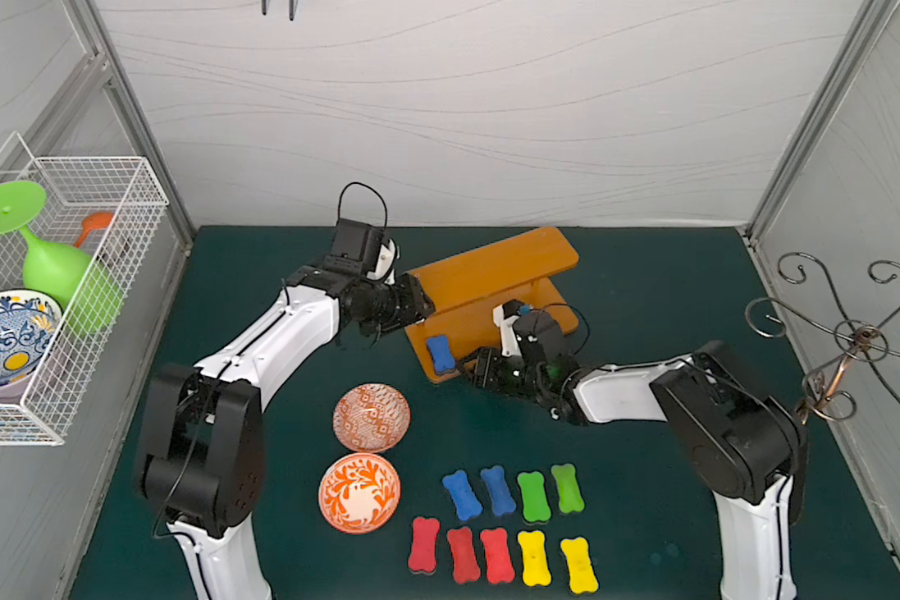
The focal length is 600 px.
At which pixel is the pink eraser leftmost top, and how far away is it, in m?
(423, 556), 0.822 m
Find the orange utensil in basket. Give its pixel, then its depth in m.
(90, 222), 0.792 m
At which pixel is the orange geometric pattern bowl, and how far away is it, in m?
(369, 417), 0.959 m
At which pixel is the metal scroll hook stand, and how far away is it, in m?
(768, 317), 0.690 m
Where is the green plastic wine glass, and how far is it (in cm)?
(67, 281), 64.2 cm
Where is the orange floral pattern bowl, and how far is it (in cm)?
(359, 493), 88.0 cm
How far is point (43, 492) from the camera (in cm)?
83.4
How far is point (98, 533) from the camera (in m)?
0.860
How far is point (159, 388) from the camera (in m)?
0.503
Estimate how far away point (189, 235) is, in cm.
124.3
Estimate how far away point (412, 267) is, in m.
0.981
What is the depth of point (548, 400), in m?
0.790
